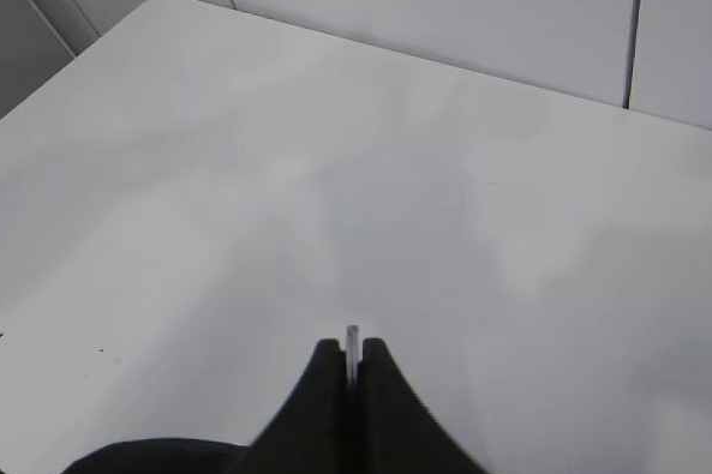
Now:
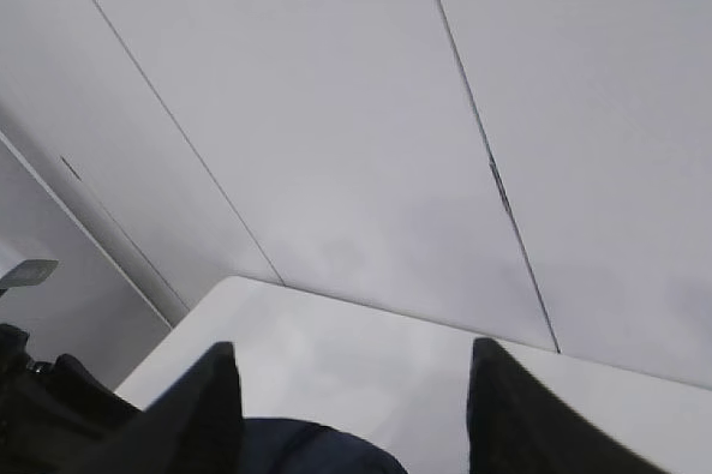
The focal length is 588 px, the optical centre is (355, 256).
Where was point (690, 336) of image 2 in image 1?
out of view
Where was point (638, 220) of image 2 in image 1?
out of view
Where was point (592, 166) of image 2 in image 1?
out of view
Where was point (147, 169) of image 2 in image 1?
out of view
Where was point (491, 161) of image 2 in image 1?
out of view
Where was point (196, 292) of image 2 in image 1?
[112, 18]
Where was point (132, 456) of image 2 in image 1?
on the gripper
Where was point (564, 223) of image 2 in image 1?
out of view
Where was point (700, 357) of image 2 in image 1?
out of view
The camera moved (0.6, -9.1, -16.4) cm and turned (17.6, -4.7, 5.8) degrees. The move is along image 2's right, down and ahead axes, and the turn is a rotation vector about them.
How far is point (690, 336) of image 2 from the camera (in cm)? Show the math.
In image 1: out of view, so can't triangulate
Estimated depth ≈ 42.1 cm
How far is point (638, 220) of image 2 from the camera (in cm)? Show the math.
In image 1: out of view, so can't triangulate
Estimated depth ≈ 37.8 cm
